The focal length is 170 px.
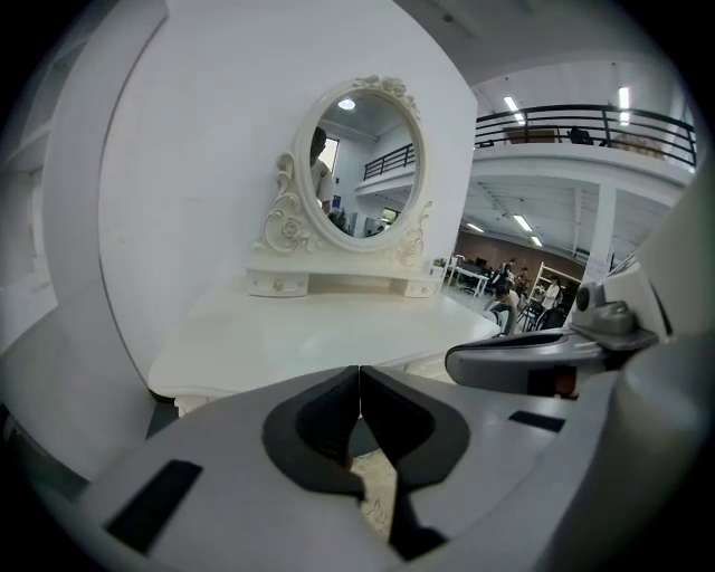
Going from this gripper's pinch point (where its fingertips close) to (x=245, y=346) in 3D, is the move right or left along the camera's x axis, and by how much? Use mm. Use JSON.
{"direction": "left", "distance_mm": 210}

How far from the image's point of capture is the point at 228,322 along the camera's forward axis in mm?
304

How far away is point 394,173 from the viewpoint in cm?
391.0

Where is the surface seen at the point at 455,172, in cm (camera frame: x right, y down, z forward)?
(50.4, -59.0, 70.5)

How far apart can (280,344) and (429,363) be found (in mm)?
359

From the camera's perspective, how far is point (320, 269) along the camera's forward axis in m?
0.486

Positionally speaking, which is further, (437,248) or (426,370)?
(437,248)

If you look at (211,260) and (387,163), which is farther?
(387,163)

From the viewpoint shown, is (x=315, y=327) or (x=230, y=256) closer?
(x=315, y=327)

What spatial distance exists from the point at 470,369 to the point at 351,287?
566 millimetres

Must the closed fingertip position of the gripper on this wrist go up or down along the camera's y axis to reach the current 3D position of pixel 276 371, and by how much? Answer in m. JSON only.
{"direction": "down", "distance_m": 0.081}

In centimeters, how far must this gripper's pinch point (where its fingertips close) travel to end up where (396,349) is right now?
26.2

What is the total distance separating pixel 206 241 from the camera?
1.386ft

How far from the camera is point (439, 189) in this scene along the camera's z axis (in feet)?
2.240

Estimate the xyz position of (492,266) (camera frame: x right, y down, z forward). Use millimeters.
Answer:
(4397, -643, 4663)

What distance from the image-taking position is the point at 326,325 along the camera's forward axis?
1.259 ft

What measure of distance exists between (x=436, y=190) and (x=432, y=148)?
19.4 cm

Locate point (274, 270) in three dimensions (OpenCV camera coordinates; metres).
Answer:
(-0.218, -0.039, 0.412)

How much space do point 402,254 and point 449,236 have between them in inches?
13.89

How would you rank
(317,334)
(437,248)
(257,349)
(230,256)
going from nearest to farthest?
(257,349), (317,334), (230,256), (437,248)

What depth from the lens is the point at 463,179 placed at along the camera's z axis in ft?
2.490

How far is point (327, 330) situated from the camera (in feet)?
1.204

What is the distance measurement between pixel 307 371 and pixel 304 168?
538 millimetres

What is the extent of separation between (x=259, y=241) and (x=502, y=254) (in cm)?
647.6

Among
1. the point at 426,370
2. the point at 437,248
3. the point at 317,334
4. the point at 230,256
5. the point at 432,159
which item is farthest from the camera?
the point at 437,248

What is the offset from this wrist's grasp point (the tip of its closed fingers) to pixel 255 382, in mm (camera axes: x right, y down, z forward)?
(-157, 87, 92)

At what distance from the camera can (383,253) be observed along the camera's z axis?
26.62 inches
